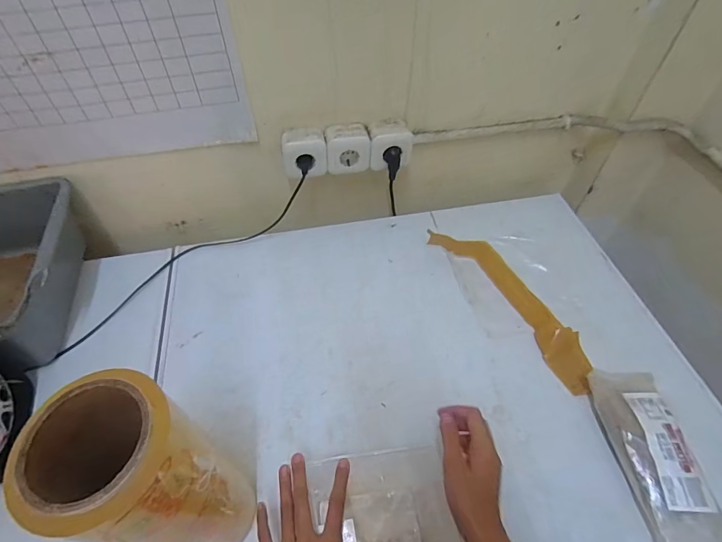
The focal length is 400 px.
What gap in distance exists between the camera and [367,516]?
18.40 inches

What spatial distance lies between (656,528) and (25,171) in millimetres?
1067

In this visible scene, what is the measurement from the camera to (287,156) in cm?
73.1

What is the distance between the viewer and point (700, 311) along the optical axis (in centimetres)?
93.2

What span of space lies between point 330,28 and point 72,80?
1.336 ft

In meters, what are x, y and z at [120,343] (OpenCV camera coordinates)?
(-0.405, 0.121, 0.665)

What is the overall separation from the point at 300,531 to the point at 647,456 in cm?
43.5

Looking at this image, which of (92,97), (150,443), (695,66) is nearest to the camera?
(150,443)

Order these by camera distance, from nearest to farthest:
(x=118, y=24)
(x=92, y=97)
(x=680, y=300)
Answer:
(x=118, y=24), (x=92, y=97), (x=680, y=300)

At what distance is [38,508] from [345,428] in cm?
39.5

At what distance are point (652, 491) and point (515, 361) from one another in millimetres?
212

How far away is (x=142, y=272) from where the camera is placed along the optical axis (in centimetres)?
74.6

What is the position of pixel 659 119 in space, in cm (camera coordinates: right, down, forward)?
(56.9, -29.2, 79.1)

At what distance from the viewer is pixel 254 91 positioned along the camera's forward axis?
666 mm

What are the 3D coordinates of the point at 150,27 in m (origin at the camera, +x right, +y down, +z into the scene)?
(-0.308, -0.355, 0.559)

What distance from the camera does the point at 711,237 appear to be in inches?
33.89

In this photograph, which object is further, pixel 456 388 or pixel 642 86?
pixel 642 86

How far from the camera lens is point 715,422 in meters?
0.605

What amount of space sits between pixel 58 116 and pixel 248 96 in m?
0.306

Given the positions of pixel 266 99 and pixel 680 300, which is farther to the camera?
pixel 680 300

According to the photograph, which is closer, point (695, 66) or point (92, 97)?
point (92, 97)

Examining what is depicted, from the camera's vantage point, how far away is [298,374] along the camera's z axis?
63.5 cm

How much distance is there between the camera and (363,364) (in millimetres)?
644
